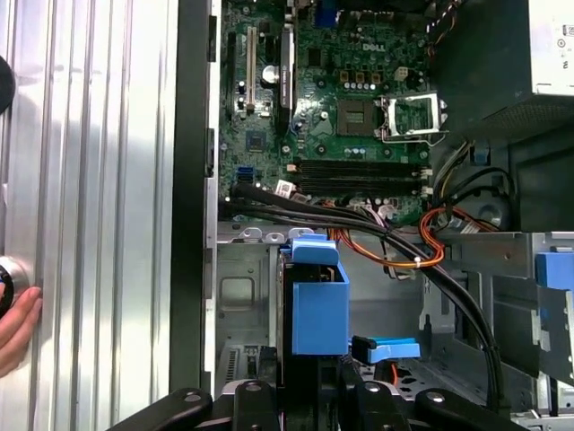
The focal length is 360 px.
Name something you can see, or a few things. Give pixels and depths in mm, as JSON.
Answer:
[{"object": "blue carrier", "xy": [318, 306], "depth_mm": 120}]

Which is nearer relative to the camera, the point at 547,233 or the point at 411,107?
the point at 547,233

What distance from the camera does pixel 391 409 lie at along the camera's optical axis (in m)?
0.09

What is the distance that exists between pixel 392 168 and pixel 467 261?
0.12 meters

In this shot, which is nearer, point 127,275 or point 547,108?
point 547,108

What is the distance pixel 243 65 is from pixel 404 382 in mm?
358

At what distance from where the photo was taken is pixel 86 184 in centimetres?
37.5

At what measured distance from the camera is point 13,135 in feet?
1.22

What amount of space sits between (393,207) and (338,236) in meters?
0.09

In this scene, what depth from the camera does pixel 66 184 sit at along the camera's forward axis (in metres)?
0.37

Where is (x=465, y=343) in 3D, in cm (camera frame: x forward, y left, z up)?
(33.3, -16.9, -11.7)

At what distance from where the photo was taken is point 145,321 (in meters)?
0.37

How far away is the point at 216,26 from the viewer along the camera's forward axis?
0.758ft

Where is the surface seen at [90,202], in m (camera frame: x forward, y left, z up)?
(0.375, 0.210, 0.018)

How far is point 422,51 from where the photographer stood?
40.5 cm

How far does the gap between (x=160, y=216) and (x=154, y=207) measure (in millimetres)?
11

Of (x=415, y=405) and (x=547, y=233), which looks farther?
(x=547, y=233)

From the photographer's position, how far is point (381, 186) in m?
0.39
